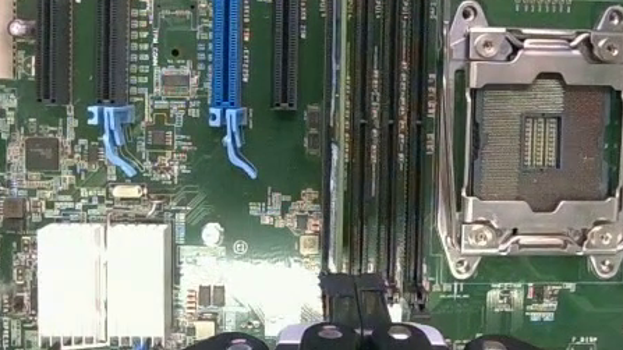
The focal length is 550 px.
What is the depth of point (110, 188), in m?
0.20
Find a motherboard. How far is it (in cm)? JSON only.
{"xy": [262, 35], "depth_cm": 20.0}
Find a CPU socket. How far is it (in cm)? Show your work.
Position in the image: (541, 106)
Edge pixels: (545, 29), (545, 254)
Apparent size = 254 - 29 = 225 px
True size ≈ 8.3 cm
Depth = focal length * true size / apparent size = 550 * 8.3 / 225 = 20.3 cm
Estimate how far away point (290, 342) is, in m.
0.11
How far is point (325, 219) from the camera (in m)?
0.20
